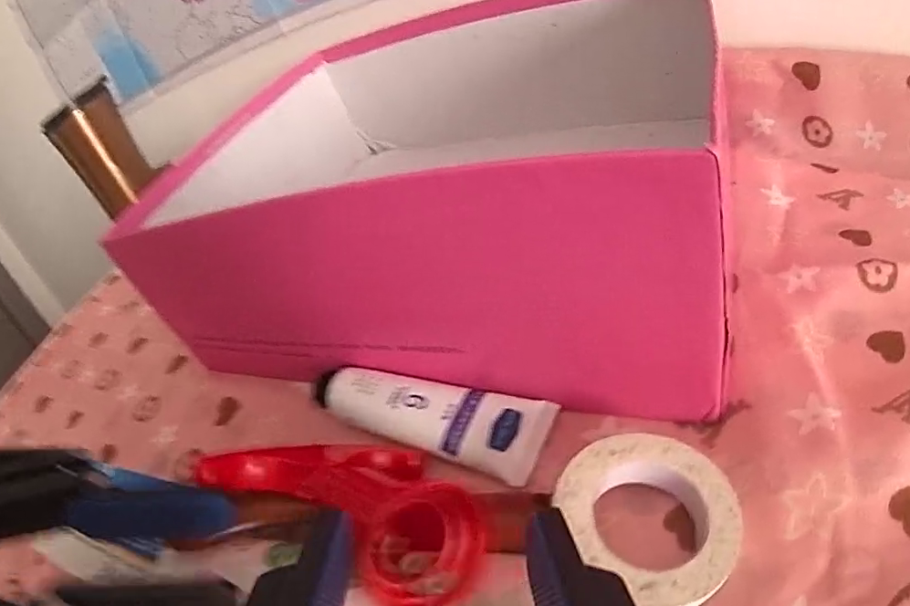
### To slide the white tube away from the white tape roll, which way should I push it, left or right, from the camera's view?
left

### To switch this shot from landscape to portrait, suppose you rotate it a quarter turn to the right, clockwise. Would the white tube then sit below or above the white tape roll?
above

